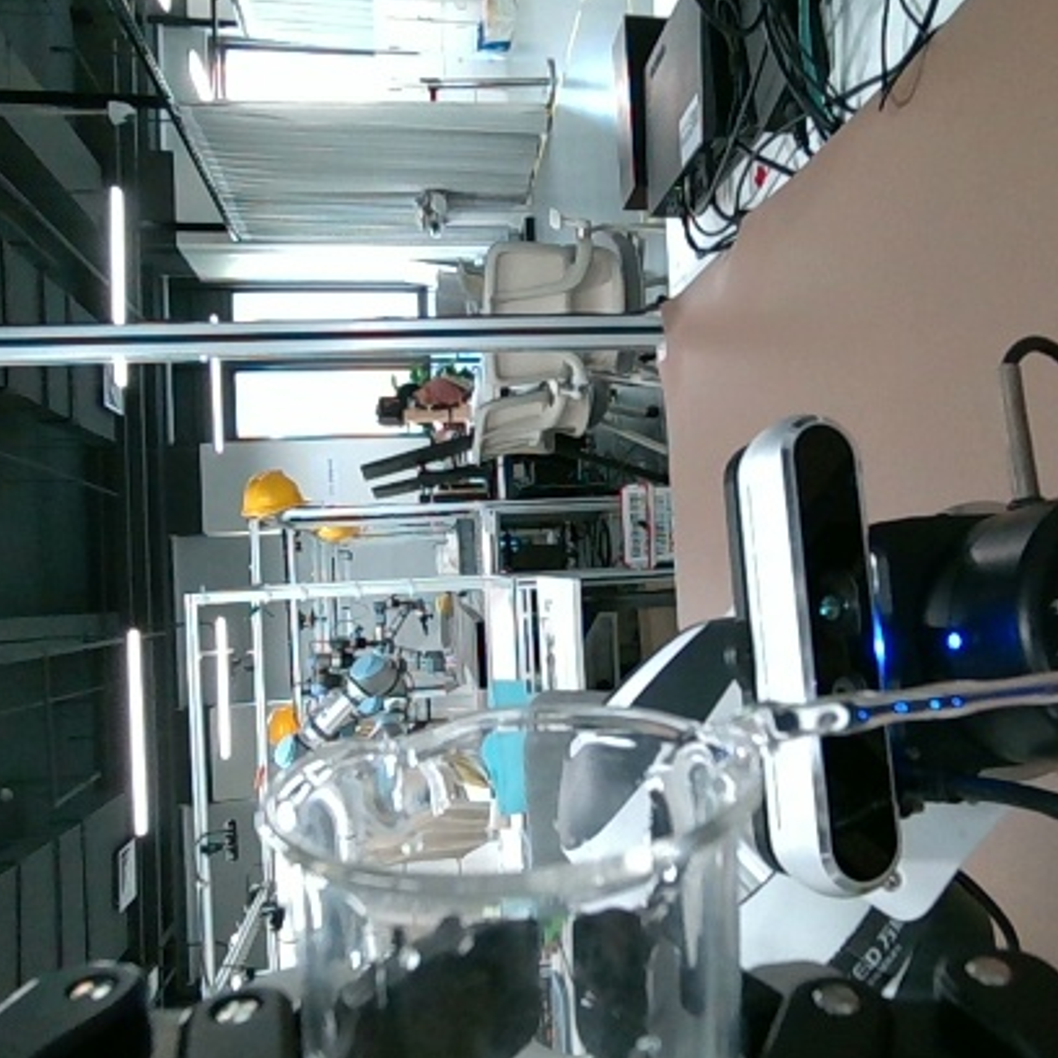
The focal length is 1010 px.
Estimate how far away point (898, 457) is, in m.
0.725
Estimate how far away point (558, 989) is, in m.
0.092
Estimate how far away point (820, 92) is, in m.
0.808
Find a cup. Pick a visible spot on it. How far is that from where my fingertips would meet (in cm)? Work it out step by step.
Where the fingertips would meet: pixel (562, 901), depth ≈ 16.4 cm
Cup: pixel (509, 880), depth ≈ 9.1 cm
Forward = object depth - fingertip depth = 9.1 - 16.4 = -7.3 cm
Right of the fingertips ≈ 0.0 cm
Down from the fingertips ≈ -2.8 cm
Straight-line distance = √(forward² + right² + down²) = √((-7.3)² + 0.0² + (-2.8)²) = 7.8 cm
